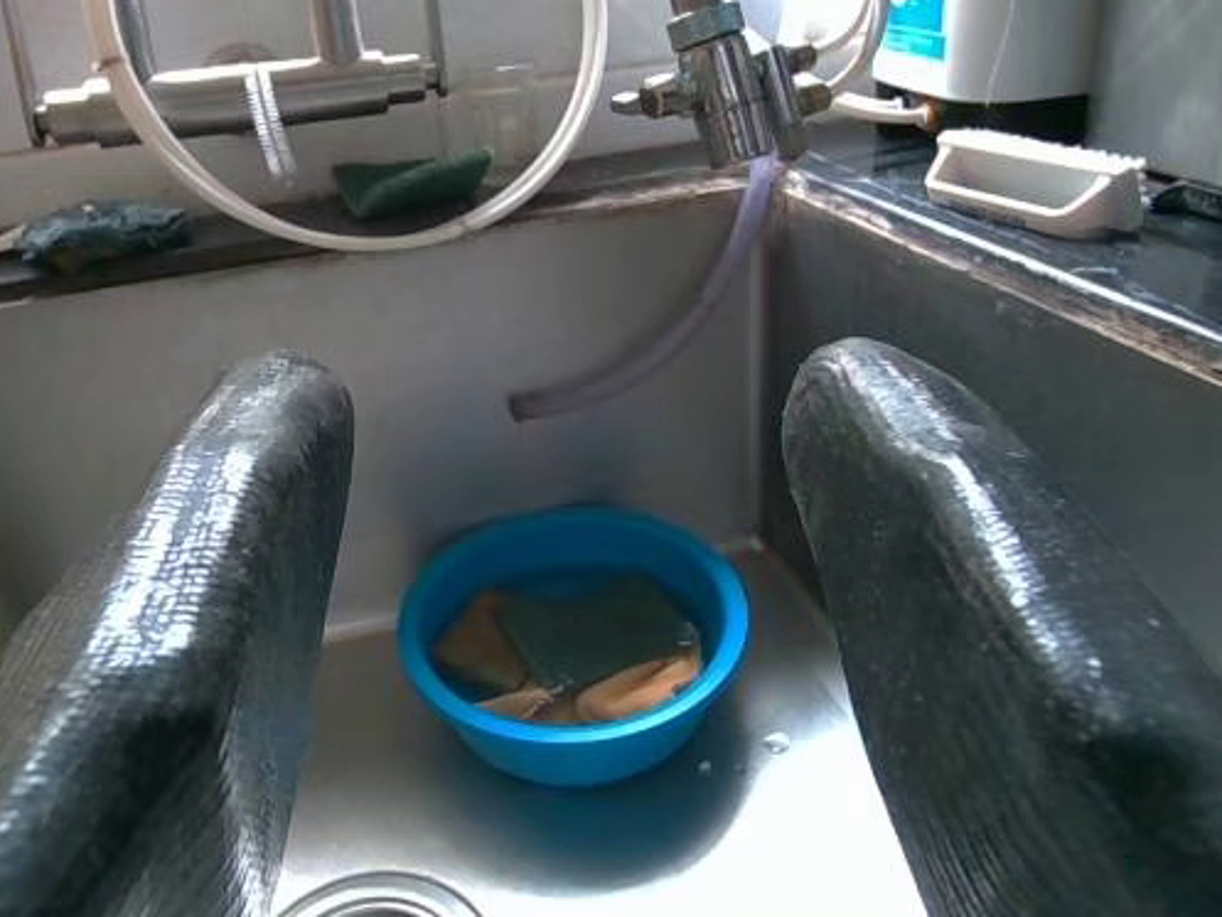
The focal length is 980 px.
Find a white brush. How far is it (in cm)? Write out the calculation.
Position in the image: (1036, 183)
Edges: (930, 166), (1143, 205)
Size in pixels = sqrt((1143 - 930)**2 + (205 - 166)**2) = 217 px
Physical size ~ 7.9 cm
Distance from the camera = focal length * physical size / size in pixels = 980 * 7.9 / 217 = 35.7 cm
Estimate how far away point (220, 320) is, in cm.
46.2
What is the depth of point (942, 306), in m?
0.36
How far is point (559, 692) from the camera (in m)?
0.45
